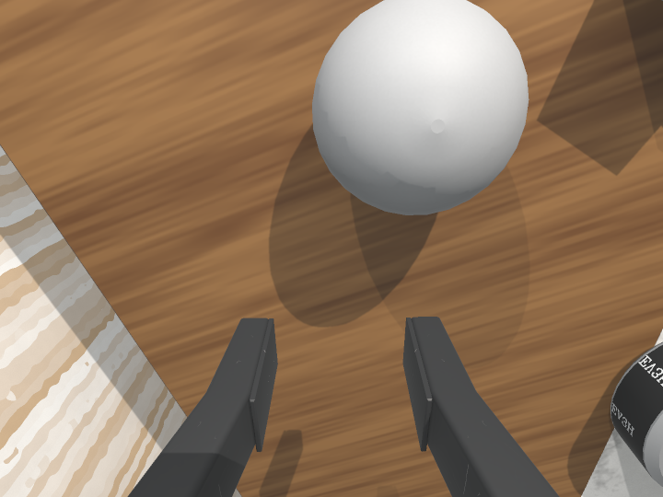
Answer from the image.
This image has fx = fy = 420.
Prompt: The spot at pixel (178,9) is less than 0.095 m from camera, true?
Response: no

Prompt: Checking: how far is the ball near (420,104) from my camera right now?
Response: approx. 105 mm

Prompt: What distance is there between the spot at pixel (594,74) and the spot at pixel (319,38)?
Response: approx. 107 mm

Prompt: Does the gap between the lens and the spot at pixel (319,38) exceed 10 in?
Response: no

